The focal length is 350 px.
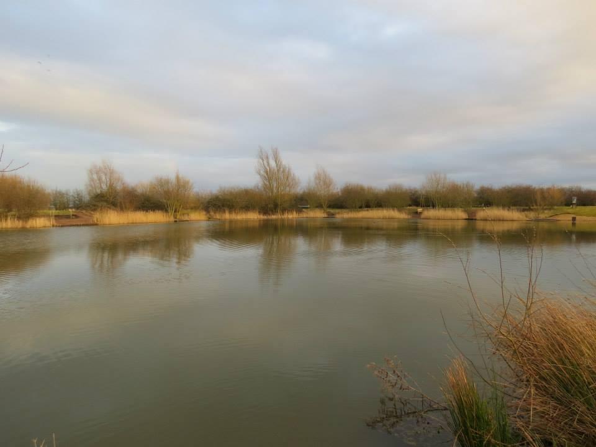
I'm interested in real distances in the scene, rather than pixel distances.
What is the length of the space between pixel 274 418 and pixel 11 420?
1956 mm

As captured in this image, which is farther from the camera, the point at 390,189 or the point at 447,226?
the point at 390,189

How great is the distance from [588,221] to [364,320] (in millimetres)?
31780

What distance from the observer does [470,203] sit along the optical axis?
112 ft

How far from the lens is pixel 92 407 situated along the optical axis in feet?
9.06

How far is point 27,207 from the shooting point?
19.3m

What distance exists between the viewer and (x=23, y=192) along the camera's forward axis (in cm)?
1914

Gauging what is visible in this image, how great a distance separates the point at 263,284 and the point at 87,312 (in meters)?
2.91

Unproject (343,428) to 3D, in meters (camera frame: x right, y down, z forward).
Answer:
(0.33, 1.48, 2.51)

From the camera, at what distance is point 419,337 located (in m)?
4.07

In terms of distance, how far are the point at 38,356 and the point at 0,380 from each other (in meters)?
0.47

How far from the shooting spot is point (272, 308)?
522 cm

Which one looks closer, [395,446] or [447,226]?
[395,446]

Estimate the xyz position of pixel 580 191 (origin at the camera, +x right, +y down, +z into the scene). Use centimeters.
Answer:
(3282, -371, 4022)

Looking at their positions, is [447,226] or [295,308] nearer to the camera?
[295,308]

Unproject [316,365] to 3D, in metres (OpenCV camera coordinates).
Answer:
(0.19, 1.40, 3.42)

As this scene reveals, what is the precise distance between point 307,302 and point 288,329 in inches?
47.6

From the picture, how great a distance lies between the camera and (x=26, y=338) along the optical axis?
13.3ft

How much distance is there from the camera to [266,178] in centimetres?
3416

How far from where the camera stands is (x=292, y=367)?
3.39 m

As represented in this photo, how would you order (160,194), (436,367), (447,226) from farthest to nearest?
1. (160,194)
2. (447,226)
3. (436,367)

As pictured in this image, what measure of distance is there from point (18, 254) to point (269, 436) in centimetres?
1089

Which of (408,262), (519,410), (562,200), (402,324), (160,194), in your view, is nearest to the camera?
(519,410)
